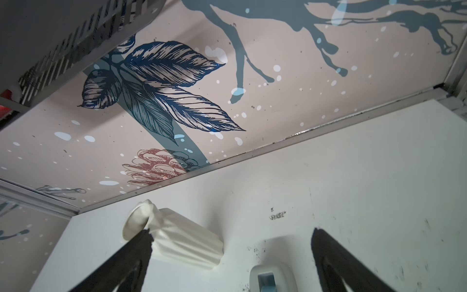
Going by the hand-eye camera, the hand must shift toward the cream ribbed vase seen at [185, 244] down.
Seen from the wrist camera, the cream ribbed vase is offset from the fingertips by 6.8 centimeters to the left.
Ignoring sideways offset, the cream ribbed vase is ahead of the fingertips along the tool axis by 8.7 centimeters.
